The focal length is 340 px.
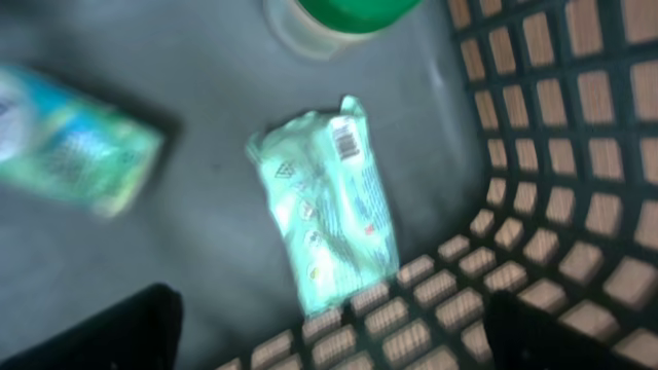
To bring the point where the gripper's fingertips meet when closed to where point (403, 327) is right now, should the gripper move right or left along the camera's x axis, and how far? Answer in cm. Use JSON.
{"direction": "right", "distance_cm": 4.2}

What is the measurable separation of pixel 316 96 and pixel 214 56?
0.213 feet

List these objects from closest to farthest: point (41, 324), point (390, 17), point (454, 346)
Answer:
1. point (390, 17)
2. point (454, 346)
3. point (41, 324)

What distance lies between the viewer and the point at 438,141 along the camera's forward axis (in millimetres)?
246

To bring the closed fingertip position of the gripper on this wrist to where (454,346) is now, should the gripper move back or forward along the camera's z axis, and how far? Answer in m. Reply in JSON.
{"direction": "forward", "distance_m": 0.073}

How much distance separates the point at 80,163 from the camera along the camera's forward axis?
0.16m

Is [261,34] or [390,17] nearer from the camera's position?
[390,17]

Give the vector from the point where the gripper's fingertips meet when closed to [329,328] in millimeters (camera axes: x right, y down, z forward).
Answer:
(0, 55, 113)

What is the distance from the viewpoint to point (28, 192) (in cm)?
17.9

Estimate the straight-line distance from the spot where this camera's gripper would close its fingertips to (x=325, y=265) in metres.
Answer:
0.11

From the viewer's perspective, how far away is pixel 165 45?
0.19m

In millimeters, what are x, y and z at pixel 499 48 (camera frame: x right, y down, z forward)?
(101, -83, 200)

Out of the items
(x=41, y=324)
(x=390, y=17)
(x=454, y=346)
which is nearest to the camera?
(x=390, y=17)

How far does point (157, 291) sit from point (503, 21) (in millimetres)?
215

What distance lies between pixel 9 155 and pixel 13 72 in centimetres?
4.7

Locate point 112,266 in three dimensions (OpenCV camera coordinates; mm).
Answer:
(-130, 48, 197)

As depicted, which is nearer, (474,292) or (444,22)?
(474,292)

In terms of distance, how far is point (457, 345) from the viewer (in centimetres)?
16.8

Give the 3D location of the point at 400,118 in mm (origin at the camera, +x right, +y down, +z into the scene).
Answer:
(48, -48, 235)

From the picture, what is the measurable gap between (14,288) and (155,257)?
0.07 meters

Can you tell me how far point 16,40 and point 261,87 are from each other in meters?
0.12

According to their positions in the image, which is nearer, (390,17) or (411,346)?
(390,17)

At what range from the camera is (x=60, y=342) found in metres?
0.06

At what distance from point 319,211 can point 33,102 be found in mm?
151

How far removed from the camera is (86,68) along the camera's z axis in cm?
17.7

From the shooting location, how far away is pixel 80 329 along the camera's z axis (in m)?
0.07

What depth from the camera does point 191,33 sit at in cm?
18.9
